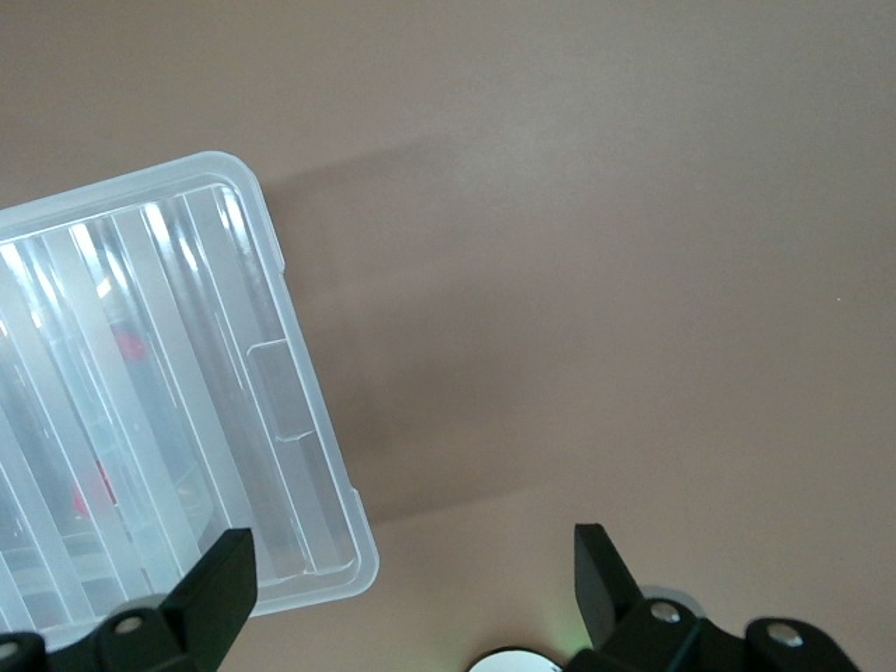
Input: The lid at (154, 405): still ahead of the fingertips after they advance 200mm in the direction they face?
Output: yes
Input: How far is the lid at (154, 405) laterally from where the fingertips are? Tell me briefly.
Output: About 261mm left, I think.
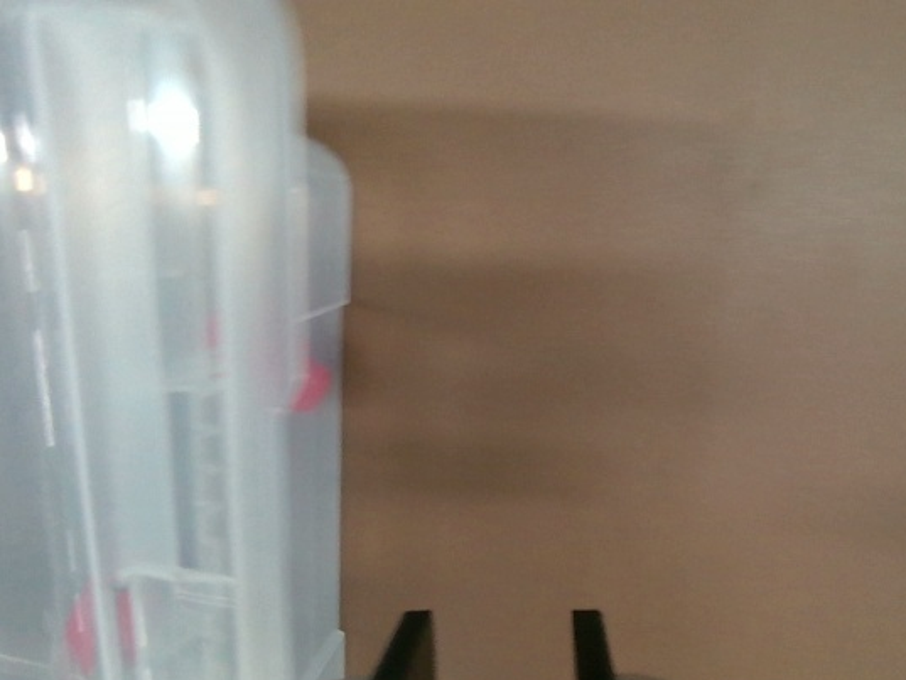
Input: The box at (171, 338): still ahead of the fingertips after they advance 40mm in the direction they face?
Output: yes
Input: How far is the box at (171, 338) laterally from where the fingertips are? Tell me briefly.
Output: About 112mm left, I think.
